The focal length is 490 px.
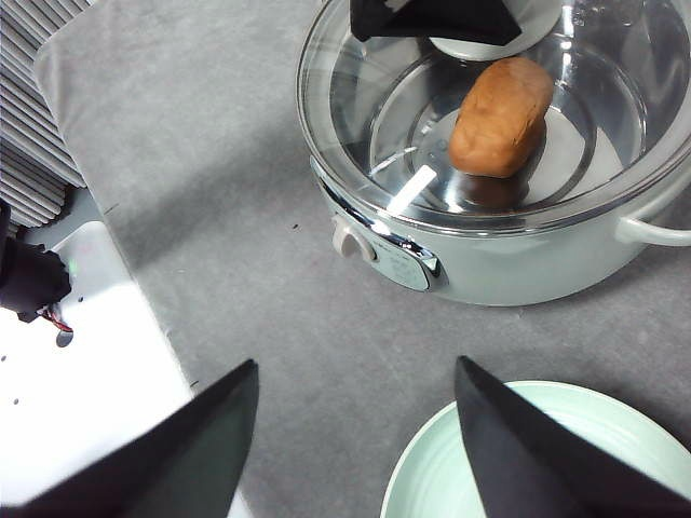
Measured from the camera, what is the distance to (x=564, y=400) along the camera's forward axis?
0.311 meters

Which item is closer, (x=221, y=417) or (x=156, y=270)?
(x=221, y=417)

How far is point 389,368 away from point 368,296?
6.1 cm

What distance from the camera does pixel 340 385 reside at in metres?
0.373

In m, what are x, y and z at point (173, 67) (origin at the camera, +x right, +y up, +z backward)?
(-0.209, 0.219, -0.565)

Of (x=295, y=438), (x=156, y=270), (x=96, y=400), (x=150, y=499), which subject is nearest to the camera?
(x=150, y=499)

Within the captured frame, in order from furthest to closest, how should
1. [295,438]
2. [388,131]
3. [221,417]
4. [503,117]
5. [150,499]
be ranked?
[388,131] → [295,438] → [503,117] → [221,417] → [150,499]

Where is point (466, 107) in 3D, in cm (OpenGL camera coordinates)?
(7.3, 9.8, -32.0)

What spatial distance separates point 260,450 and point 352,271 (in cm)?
15.5

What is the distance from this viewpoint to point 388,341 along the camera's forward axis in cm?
37.6

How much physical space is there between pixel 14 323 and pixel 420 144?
427 mm

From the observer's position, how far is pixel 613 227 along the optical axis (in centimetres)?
24.7

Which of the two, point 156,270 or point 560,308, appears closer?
point 560,308

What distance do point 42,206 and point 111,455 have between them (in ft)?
5.844

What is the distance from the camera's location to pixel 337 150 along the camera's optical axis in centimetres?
30.6

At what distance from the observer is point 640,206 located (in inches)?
9.50

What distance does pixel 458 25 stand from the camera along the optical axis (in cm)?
27.3

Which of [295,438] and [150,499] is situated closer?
[150,499]

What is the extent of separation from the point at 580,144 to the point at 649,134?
0.066 m

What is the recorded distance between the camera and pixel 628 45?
12.34 inches

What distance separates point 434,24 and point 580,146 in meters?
0.152

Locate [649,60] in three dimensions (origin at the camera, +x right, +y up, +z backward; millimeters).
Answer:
(179, 120, -298)

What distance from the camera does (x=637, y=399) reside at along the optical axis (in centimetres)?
31.8
